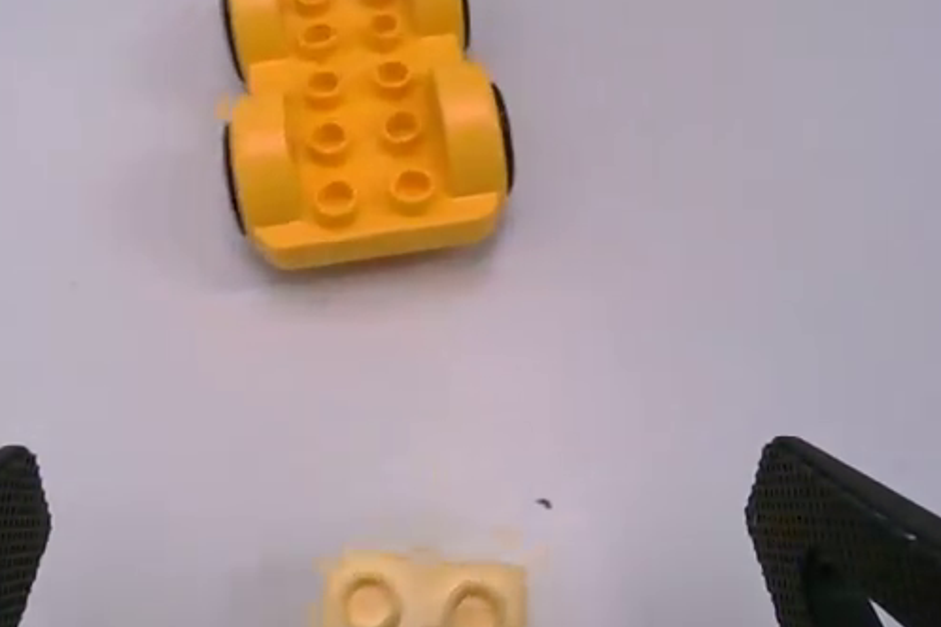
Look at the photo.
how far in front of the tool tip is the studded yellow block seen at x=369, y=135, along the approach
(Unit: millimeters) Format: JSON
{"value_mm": 87}
